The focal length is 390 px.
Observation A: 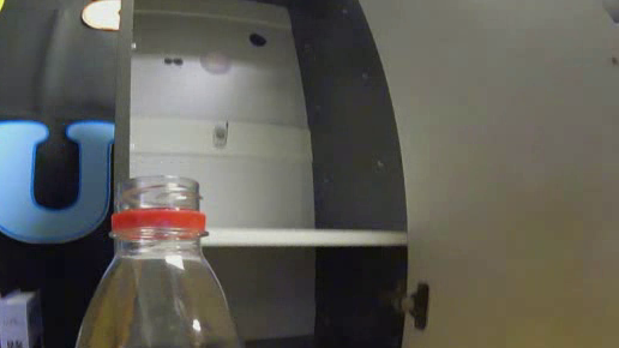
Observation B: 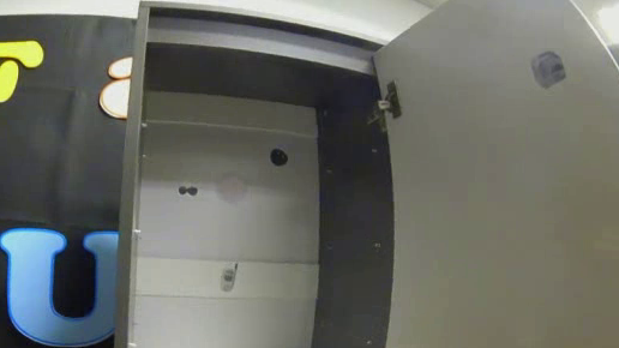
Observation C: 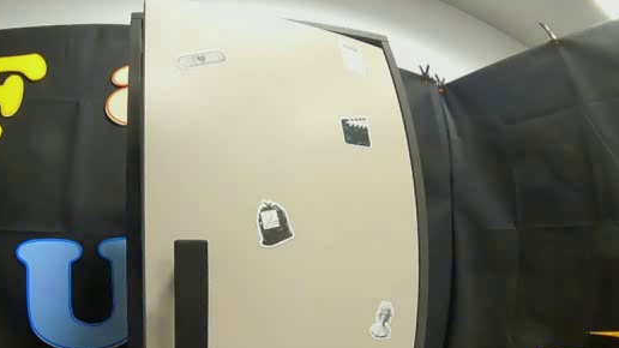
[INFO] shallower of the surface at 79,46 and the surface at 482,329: surface at 79,46
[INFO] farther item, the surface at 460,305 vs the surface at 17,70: surface at 460,305
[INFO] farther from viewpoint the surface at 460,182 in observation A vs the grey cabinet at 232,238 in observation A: surface at 460,182 in observation A
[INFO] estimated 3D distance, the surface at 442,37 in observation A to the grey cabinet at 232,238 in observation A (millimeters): 374
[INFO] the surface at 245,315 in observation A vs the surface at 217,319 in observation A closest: surface at 217,319 in observation A
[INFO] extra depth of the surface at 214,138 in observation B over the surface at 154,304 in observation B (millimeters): 155
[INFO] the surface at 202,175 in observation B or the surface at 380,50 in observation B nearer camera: surface at 380,50 in observation B
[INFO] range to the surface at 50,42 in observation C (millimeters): 849
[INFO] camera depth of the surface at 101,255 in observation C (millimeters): 729
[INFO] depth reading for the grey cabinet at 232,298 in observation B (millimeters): 650
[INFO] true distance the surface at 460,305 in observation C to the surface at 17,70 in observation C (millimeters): 1500
